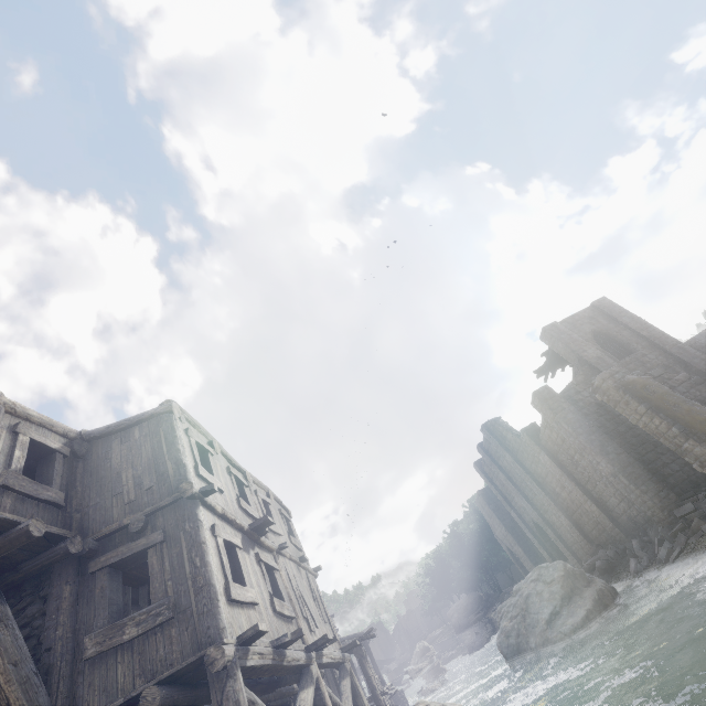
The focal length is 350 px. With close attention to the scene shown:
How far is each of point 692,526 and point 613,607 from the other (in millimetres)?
5293

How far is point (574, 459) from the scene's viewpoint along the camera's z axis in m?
23.4

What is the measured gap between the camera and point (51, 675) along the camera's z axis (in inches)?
208

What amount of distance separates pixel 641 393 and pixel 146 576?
2073 cm

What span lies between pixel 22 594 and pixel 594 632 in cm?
2077

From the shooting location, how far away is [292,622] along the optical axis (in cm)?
897

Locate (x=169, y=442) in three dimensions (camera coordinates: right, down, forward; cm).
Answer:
(-418, 205, 803)

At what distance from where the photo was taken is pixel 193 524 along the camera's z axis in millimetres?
6660

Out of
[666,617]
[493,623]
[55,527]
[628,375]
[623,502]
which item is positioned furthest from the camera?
[493,623]

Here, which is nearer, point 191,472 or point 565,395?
point 191,472

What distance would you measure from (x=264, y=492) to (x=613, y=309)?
92.3ft

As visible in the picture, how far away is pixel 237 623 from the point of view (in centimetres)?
616

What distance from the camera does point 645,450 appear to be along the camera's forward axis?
20.2 m

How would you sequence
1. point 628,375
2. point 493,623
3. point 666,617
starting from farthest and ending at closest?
point 493,623
point 628,375
point 666,617

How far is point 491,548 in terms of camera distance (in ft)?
165

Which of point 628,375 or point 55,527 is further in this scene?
point 628,375

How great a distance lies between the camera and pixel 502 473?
113 ft

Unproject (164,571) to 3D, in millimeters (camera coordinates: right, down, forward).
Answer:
(-3303, 3845, 6199)

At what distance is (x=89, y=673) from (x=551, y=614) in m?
20.4

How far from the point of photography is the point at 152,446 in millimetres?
8078

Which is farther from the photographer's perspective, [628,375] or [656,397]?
[628,375]

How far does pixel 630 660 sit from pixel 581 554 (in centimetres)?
1986

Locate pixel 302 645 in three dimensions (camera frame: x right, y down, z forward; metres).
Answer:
(-1.22, 7.09, 8.55)
